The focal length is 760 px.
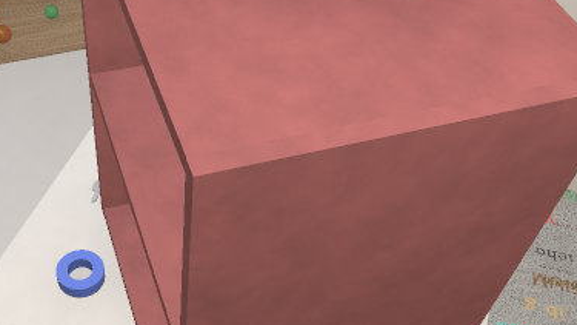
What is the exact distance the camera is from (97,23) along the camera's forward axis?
797 mm

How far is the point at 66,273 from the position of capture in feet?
3.091

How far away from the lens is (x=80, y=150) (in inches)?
43.62

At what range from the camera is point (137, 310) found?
0.925 metres

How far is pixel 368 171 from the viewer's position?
19.91 inches

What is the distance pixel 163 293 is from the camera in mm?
667
